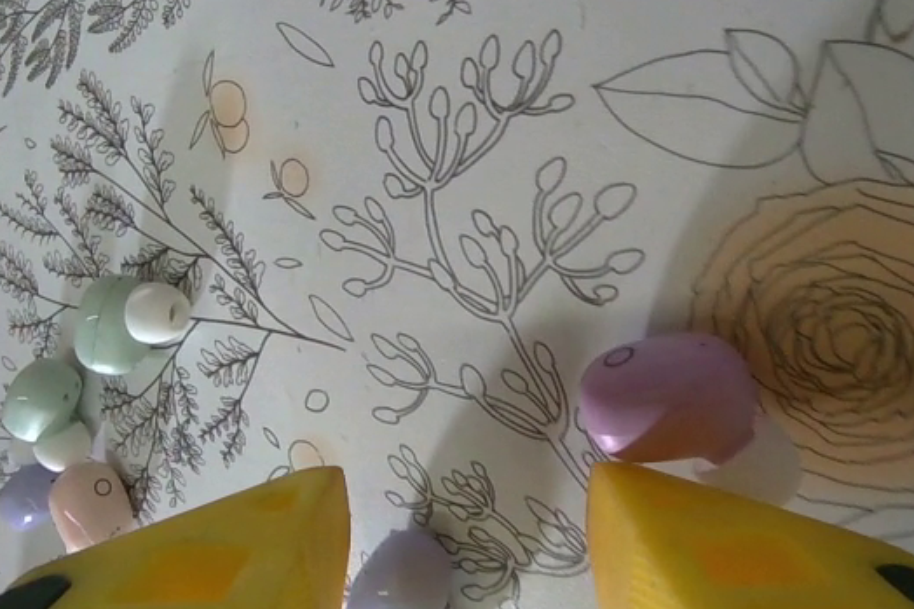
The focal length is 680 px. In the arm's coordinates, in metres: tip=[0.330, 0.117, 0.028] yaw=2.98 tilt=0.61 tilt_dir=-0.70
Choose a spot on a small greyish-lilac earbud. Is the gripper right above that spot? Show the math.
Small greyish-lilac earbud: at (403, 588)
Going straight down, the gripper lands at: (520, 452)
Error right in the image ≈ -0.016 m
Error up in the image ≈ -0.023 m
Image right, in the arm's axes = (cos(yaw), sin(yaw)) = (cos(2.98), sin(2.98)) = (-0.987, 0.161)
Image up, in the arm's axes = (-sin(yaw), cos(yaw)) = (-0.161, -0.987)
Move = error right × image right + error up × image up = -0.016 × (-0.987, 0.161) + (-0.023) × (-0.161, -0.987) = (0.019, 0.020) m
Goal = tip + move = (0.330, 0.117) + (0.019, 0.020) = (0.349, 0.137) m
Length of the move = √(0.019² + 0.020²) = 0.028 m
Lined up (within 0.02 m)? 0.028 ≥ 0.02, so no
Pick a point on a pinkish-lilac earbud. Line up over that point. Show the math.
Pinkish-lilac earbud: at (665, 396)
Going straight down, the gripper lands at: (520, 452)
Error right in the image ≈ 0.026 m
Error up in the image ≈ 0.017 m
Image right, in the arm's axes = (cos(yaw), sin(yaw)) = (cos(2.98), sin(2.98)) = (-0.987, 0.161)
Image up, in the arm's axes = (-sin(yaw), cos(yaw)) = (-0.161, -0.987)
Move = error right × image right + error up × image up = 0.026 × (-0.987, 0.161) + 0.017 × (-0.161, -0.987) = (-0.028, -0.013) m
Goal = tip + move = (0.330, 0.117) + (-0.028, -0.013) = (0.302, 0.104) m
Length of the move = √((-0.028)² + (-0.013)²) = 0.031 m
Lined up before moving (within 0.02 m)? 0.031 ≥ 0.02, so no
